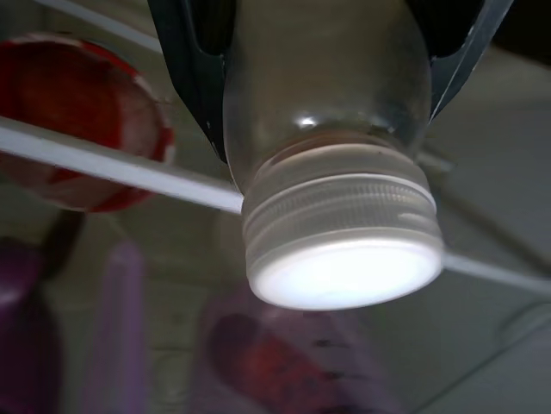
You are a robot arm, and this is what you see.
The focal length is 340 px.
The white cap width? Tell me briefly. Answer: About 1.4 inches, judging by the image.
